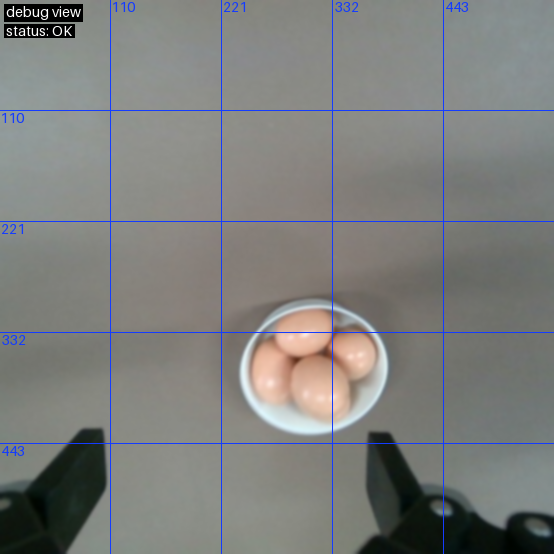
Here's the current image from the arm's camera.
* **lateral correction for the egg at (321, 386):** right 0.051 m
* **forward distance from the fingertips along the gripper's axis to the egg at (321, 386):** 0.160 m
